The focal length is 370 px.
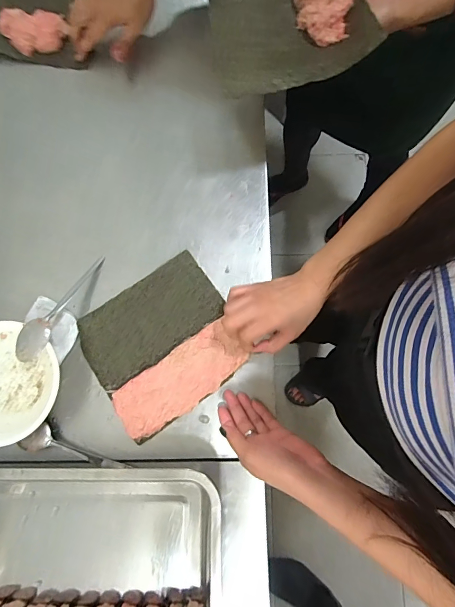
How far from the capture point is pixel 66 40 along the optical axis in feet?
1.878

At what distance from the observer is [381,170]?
1.051 m

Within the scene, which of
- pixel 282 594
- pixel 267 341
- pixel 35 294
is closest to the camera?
pixel 267 341

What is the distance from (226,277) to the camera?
50.7 cm

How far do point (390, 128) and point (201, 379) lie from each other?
2.382ft

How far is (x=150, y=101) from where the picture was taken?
55.4cm

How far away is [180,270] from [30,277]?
0.210m

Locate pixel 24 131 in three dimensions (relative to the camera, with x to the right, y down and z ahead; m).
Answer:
(-0.306, -0.260, 0.551)

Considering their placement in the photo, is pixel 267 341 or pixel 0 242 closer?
pixel 267 341

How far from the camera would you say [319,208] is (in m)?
1.317

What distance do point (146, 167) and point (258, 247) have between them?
8.32 inches

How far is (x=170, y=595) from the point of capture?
45.2 cm

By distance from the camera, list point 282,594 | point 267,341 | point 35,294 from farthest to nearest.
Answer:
point 282,594
point 35,294
point 267,341

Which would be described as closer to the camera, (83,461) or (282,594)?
(83,461)

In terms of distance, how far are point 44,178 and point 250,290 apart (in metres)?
0.359

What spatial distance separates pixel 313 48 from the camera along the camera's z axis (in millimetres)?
420

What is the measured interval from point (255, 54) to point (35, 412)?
503 mm

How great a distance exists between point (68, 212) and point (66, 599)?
50.1 cm

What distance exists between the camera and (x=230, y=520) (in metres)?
0.459

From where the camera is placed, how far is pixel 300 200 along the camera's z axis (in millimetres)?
1314

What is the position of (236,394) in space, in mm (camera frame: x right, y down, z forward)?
(11, 118, 481)

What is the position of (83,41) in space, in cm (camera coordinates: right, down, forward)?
(-21.6, -39.4, 54.7)

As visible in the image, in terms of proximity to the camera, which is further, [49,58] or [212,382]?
[49,58]
